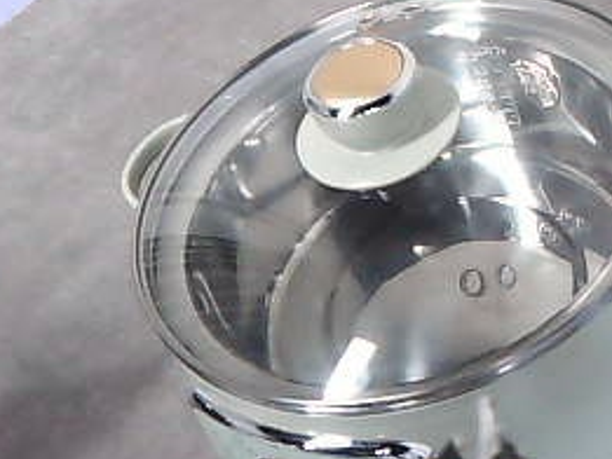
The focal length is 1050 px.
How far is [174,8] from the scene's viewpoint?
2.810 feet

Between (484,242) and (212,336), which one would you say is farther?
(484,242)

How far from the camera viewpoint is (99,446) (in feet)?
1.95

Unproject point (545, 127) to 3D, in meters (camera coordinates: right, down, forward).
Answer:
(0.114, -0.050, 0.500)

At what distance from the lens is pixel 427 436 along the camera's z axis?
38.4cm

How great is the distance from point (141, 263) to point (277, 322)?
0.08 metres

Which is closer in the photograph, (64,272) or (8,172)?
(64,272)

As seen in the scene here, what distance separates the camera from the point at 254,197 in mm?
520

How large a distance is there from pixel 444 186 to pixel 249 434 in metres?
0.19

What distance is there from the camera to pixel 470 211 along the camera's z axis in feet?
1.80

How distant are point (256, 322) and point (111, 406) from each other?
0.14 metres

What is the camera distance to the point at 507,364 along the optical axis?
0.37 metres

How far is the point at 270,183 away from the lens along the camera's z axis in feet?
1.71

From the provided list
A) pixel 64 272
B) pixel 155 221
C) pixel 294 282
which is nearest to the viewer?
pixel 155 221

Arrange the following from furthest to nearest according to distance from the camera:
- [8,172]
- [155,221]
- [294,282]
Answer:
[8,172], [294,282], [155,221]

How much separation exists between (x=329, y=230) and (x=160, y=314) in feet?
0.38

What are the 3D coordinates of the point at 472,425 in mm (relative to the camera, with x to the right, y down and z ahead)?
(60, 71, 378)

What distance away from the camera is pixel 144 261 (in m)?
0.48

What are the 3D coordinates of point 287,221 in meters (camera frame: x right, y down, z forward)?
(-0.009, -0.004, 0.532)

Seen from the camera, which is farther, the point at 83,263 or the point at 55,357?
the point at 83,263

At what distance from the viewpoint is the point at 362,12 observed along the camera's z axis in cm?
51.8

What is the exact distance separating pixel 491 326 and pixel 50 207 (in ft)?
1.14

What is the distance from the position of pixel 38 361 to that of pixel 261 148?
0.23 m
